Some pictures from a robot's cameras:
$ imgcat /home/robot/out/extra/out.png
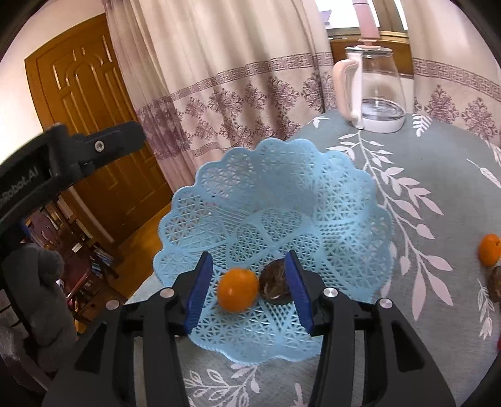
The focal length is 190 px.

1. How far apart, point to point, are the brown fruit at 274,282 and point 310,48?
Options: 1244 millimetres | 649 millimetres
649 millimetres
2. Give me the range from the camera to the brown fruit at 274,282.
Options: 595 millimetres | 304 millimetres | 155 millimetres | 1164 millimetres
155 millimetres
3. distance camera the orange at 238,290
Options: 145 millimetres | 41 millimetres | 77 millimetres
145 millimetres
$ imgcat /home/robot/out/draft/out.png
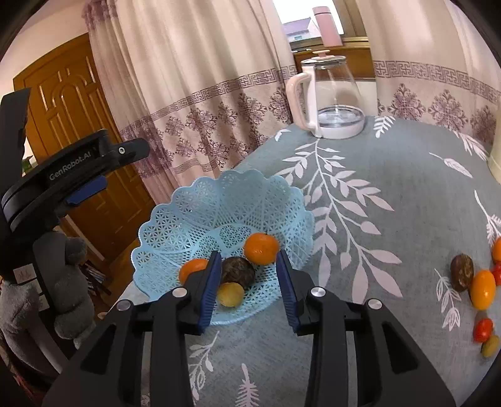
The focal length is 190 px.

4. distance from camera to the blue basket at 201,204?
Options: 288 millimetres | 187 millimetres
288 millimetres
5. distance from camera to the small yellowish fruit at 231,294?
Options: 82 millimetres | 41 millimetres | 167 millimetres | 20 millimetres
167 millimetres
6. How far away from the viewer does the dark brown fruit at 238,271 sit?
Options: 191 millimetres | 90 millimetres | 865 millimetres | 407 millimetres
191 millimetres
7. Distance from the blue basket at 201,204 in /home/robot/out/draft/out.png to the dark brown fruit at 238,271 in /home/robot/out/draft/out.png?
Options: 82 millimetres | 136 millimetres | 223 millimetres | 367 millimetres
136 millimetres
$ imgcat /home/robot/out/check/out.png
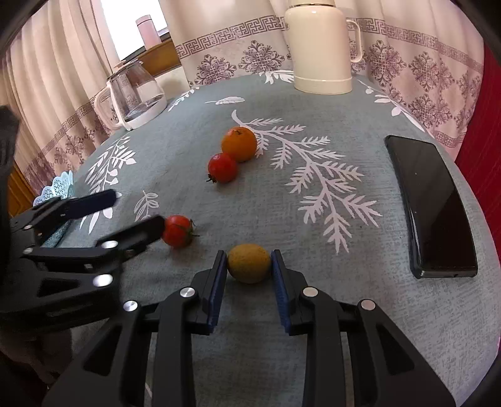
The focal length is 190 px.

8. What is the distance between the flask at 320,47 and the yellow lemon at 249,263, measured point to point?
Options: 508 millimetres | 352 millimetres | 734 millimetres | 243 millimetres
352 millimetres
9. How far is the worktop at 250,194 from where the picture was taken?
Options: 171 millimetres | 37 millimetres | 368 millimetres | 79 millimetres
171 millimetres
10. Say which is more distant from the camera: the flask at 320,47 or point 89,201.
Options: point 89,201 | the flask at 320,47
the flask at 320,47
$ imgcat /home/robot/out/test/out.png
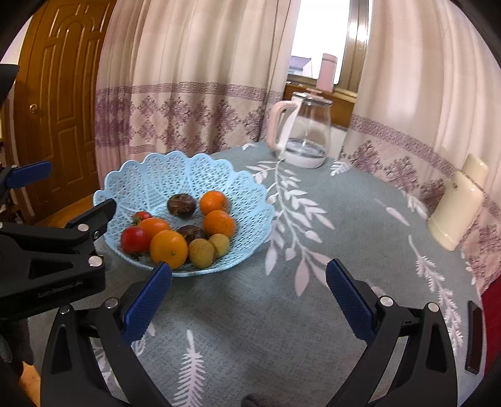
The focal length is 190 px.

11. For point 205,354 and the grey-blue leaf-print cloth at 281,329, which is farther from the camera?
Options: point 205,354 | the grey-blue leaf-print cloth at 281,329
the grey-blue leaf-print cloth at 281,329
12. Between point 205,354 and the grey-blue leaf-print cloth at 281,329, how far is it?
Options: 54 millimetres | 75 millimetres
75 millimetres
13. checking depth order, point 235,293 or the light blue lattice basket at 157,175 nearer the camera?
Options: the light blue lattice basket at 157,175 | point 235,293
point 235,293
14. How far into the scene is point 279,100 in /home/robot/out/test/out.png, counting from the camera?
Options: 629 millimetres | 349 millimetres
629 millimetres
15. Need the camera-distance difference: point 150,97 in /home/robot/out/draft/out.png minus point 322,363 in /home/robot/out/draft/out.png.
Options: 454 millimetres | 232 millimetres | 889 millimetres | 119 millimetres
889 millimetres
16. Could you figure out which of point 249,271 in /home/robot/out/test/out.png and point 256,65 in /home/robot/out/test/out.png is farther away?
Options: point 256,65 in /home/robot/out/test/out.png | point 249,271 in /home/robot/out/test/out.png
point 256,65 in /home/robot/out/test/out.png
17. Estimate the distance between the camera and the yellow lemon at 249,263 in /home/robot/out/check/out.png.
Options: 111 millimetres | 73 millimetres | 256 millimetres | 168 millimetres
111 millimetres
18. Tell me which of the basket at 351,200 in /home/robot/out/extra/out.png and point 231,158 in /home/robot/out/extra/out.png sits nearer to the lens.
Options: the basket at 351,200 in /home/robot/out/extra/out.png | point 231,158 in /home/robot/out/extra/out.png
the basket at 351,200 in /home/robot/out/extra/out.png
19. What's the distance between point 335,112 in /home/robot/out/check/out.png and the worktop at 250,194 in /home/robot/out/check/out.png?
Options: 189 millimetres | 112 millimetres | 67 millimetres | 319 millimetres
189 millimetres
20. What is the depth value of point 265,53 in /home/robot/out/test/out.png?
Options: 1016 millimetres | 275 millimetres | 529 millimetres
529 millimetres
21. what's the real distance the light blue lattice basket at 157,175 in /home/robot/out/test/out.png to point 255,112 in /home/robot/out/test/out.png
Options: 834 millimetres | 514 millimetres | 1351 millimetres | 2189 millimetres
514 millimetres
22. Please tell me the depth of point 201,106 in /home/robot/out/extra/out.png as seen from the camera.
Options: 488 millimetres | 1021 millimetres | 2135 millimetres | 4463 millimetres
1021 millimetres
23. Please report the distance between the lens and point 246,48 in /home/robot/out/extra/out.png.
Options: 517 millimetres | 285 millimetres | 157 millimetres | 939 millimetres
517 millimetres
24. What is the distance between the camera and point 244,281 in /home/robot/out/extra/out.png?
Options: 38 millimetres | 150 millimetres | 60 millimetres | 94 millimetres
150 millimetres
